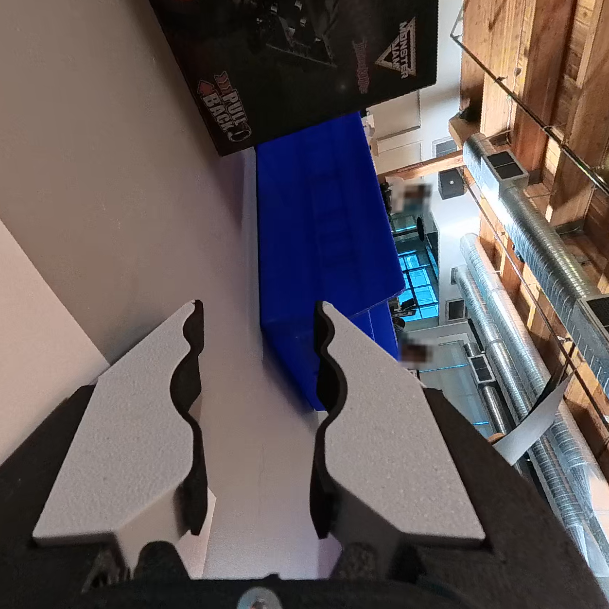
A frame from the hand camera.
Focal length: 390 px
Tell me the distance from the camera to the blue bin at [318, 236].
12.2 inches
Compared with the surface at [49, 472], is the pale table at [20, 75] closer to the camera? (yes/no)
no
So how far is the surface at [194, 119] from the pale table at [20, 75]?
5.8 inches
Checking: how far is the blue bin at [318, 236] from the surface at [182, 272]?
6.1 inches
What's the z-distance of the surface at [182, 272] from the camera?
6.9 inches
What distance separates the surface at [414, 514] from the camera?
2.6 inches
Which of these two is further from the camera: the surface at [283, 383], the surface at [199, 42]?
the surface at [283, 383]
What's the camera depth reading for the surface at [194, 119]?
9.5 inches
